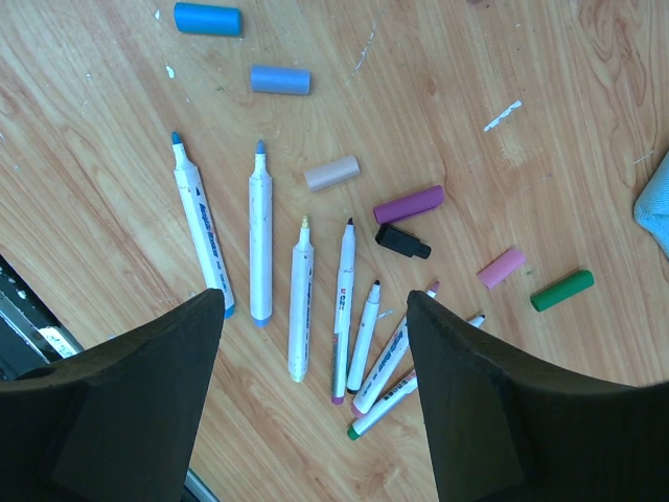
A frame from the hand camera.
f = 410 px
Say which is more distant from the camera: the spot at pixel 257,440 or the spot at pixel 540,138. Format: JSON
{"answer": "spot at pixel 257,440"}
Is it the case that the spot at pixel 546,326 lies farther from the camera than the spot at pixel 559,429? Format: JSON
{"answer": true}
Could you estimate how far the spot at pixel 209,281 is from the camera, in m? Format: JSON
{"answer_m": 0.241}
how far the spot at pixel 257,440 from the spot at pixel 138,370
(in m) Format: JSON
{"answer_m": 0.240}
